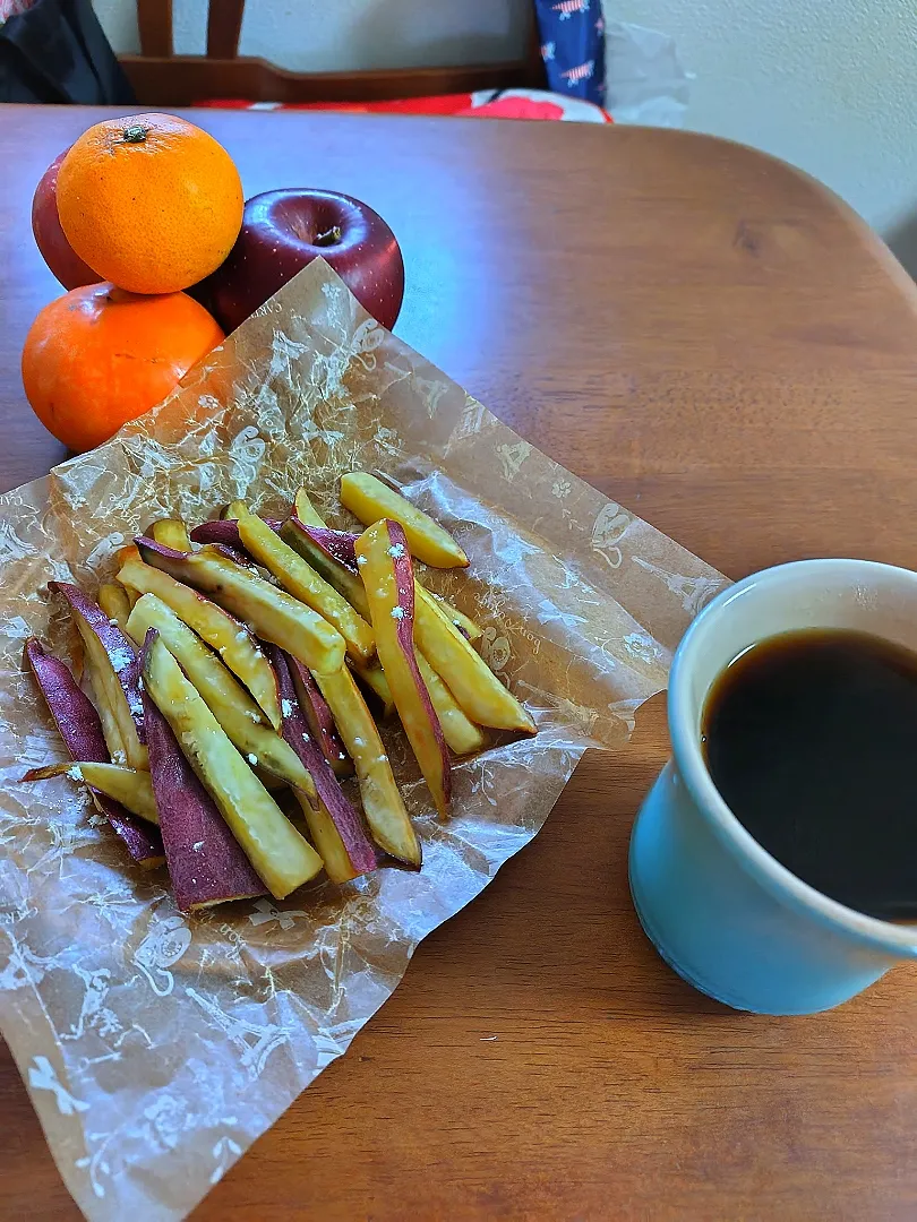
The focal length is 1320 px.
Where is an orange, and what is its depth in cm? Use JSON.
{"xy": [110, 360], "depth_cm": 49.5}
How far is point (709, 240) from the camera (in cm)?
68.1
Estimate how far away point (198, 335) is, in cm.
51.8
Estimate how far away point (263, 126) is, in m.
0.702
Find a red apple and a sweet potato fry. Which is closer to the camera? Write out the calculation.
Red apple: pixel (301, 243), depth ≈ 54.3 cm
Sweet potato fry: pixel (401, 650), depth ≈ 42.9 cm
Comparison: 42.9 < 54.3
Closer: sweet potato fry
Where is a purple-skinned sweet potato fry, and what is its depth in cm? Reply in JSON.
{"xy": [324, 785], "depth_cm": 41.5}
